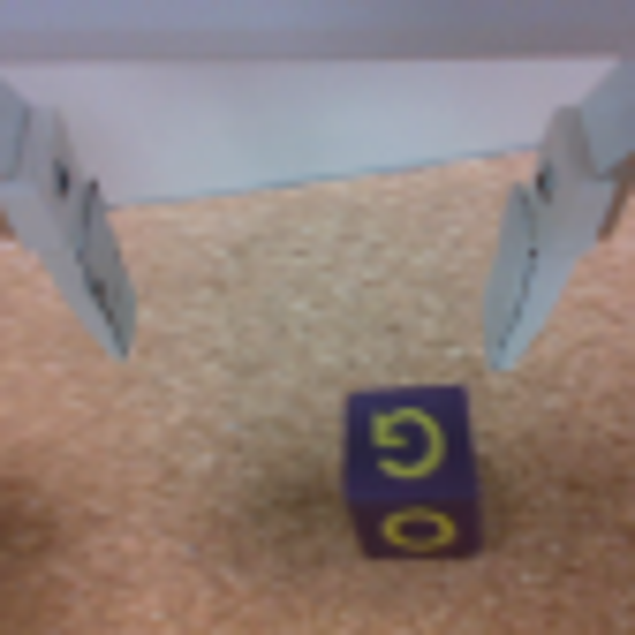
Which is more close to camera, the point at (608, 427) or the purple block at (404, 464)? the purple block at (404, 464)
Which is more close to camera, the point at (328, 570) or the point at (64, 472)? the point at (328, 570)
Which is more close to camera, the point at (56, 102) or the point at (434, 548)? the point at (434, 548)
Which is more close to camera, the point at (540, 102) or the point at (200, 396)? the point at (200, 396)
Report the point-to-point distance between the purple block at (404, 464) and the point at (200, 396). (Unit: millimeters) 94 mm
